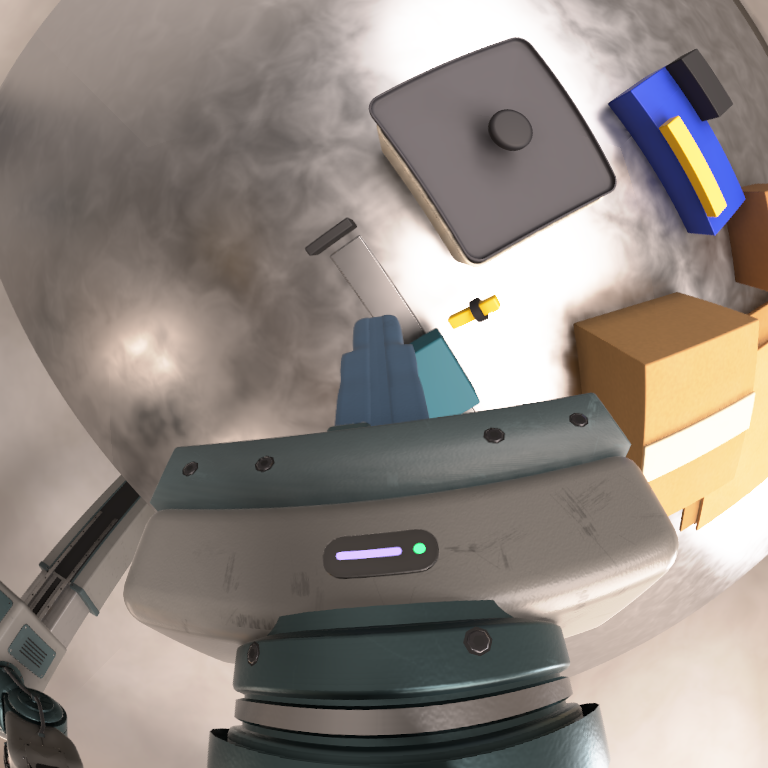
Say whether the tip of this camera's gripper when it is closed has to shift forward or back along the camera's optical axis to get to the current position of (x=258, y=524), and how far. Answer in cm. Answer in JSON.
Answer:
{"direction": "back", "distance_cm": 10.3}

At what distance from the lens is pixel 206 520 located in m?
0.06

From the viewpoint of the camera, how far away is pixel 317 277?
0.37m

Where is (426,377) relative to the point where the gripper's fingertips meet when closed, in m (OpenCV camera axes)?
(0.043, 0.017, 0.169)

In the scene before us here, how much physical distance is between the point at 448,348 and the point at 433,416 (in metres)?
0.07

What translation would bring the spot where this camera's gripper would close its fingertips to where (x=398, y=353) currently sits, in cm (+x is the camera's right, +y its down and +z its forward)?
(0.8, 1.2, -3.6)

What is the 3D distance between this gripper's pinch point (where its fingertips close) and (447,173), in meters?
0.19

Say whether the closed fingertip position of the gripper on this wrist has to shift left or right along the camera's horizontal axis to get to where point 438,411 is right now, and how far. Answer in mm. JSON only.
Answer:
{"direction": "right", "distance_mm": 57}

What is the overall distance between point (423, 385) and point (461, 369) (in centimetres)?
4.0

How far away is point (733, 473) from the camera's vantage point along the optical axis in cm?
27.9

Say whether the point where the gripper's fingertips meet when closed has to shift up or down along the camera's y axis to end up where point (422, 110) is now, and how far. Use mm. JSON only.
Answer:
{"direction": "up", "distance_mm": 208}

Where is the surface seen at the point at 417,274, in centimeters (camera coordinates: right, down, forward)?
(3.6, -11.9, 36.7)

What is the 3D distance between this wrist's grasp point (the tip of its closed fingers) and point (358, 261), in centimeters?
22.1

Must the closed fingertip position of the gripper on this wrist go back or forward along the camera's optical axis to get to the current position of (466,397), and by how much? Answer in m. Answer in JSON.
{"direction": "forward", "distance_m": 0.175}

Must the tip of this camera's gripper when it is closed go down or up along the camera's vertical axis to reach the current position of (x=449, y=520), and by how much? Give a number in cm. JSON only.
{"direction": "down", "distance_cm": 4.6}

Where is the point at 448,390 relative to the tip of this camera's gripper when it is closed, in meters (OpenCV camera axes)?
(0.065, 0.029, 0.173)

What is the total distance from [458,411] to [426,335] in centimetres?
8.3

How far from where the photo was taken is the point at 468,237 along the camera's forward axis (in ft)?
0.90

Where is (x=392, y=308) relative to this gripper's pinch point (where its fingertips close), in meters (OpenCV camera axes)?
(0.012, -0.059, 0.210)

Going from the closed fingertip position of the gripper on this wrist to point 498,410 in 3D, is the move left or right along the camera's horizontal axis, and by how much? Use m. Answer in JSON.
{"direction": "right", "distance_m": 0.029}
